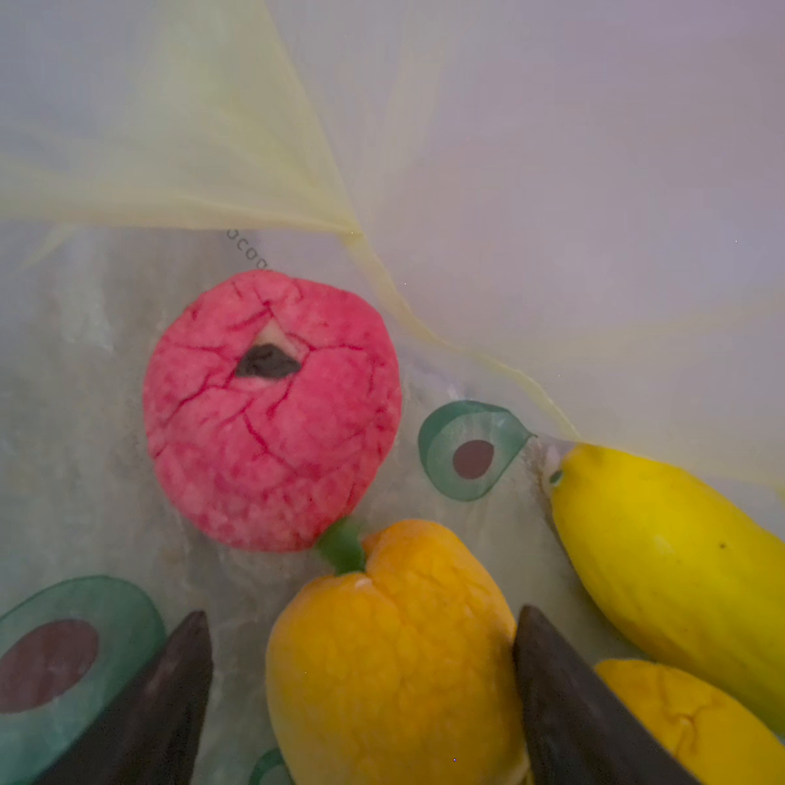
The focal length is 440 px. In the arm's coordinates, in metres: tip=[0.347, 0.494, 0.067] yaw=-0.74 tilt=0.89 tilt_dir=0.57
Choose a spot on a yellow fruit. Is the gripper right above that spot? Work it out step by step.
Yellow fruit: at (702, 587)
Going straight down, the gripper lands at: (353, 634)
Gap right in the image: about 0.109 m
Gap up in the image: about 0.008 m
Image right, in the arm's axes = (cos(yaw), sin(yaw)) = (cos(-0.74), sin(-0.74)) = (0.738, -0.674)
Image up, in the arm's axes = (-sin(yaw), cos(yaw)) = (0.674, 0.738)
Move = gap right * image right + gap up * image up = 0.109 * (0.738, -0.674) + 0.008 * (0.674, 0.738) = (0.086, -0.068) m
Goal = tip + move = (0.347, 0.494) + (0.086, -0.068) = (0.433, 0.426) m
Length of the move = sqrt(0.086^2 + (-0.068)^2) = 0.110 m
Lined up (within 0.02 m)? 0.110 >= 0.02, so no
